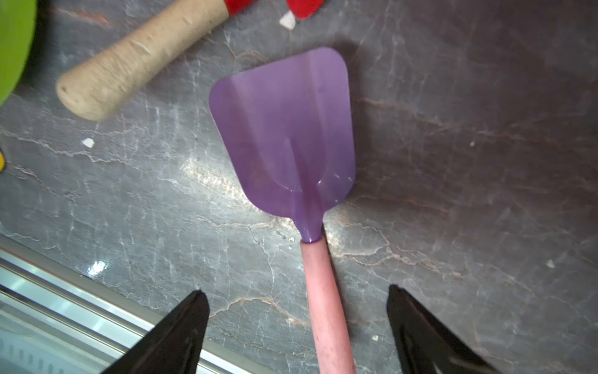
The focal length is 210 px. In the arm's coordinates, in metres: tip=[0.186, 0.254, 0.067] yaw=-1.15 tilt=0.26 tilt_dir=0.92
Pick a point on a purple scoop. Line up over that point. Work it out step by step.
Purple scoop: pixel (285, 136)
Where the gripper would land: (304, 250)
Offset right in the image ≈ -0.013 m
Offset up in the image ≈ 0.067 m
Image right, in the arm's axes = (cos(yaw), sin(yaw)) = (cos(-1.15), sin(-1.15)) = (0.408, -0.913)
Image up, in the arm's axes = (-sin(yaw), cos(yaw)) = (0.913, 0.408)
Move = offset right * image right + offset up * image up = -0.013 * (0.408, -0.913) + 0.067 * (0.913, 0.408) = (0.056, 0.039) m
Target = tip + move = (0.186, 0.254) + (0.056, 0.039) = (0.242, 0.293) m
Distance to move = sqrt(0.056^2 + 0.039^2) = 0.068 m
Lined up to begin with (within 0.02 m)? 0.068 >= 0.02, so no
